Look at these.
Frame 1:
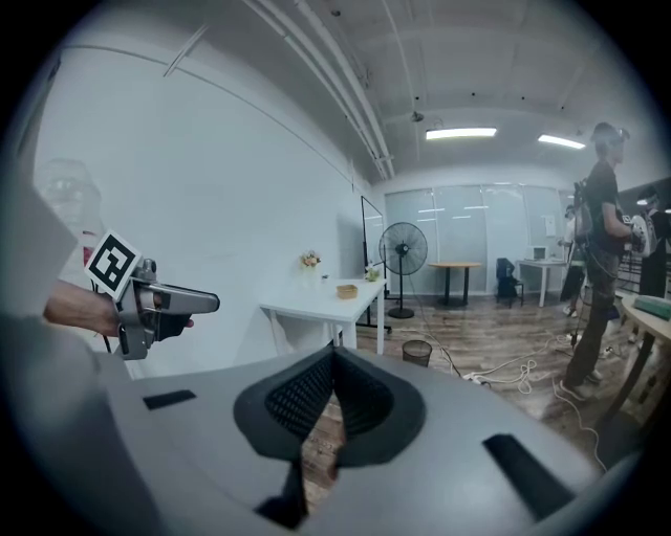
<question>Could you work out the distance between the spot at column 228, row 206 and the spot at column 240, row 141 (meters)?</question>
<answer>0.46 m</answer>
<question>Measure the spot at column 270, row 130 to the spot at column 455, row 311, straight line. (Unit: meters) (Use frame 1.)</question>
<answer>3.27 m</answer>
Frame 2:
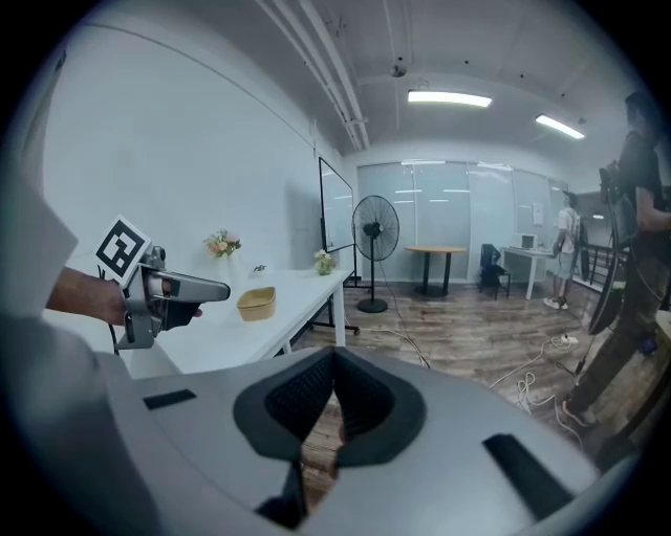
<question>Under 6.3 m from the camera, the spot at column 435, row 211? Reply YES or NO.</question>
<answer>YES</answer>
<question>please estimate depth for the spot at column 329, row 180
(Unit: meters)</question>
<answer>1.50 m</answer>
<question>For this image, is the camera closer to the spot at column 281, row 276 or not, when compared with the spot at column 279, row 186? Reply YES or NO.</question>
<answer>YES</answer>
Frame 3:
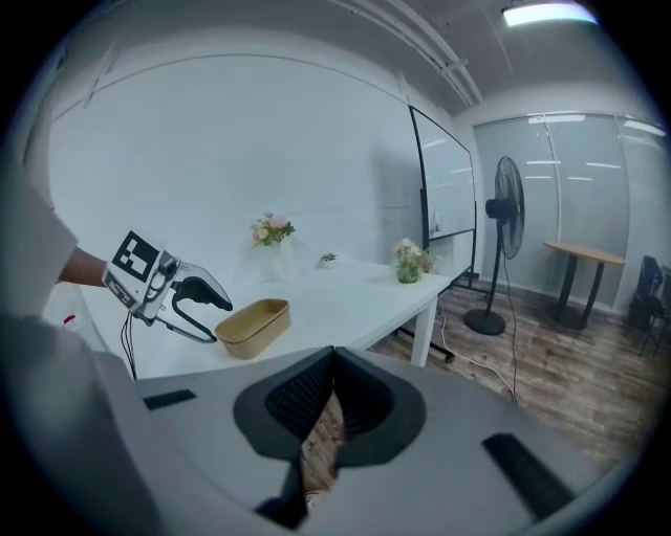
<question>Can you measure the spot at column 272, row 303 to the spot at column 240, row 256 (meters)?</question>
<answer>0.42 m</answer>
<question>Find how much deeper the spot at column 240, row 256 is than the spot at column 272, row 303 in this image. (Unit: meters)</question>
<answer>0.28 m</answer>
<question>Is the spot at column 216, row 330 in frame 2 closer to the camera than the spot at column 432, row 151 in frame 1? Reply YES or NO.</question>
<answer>YES</answer>
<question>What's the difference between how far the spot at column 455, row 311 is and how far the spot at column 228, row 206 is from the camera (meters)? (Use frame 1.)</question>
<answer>1.45 m</answer>
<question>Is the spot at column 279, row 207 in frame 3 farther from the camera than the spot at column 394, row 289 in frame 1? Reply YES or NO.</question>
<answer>NO</answer>
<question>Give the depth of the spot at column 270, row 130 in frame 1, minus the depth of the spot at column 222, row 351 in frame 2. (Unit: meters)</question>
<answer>0.64 m</answer>
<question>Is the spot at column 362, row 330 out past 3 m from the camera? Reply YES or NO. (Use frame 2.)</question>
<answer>NO</answer>
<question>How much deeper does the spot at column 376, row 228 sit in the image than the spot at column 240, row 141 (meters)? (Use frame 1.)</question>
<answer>1.64 m</answer>
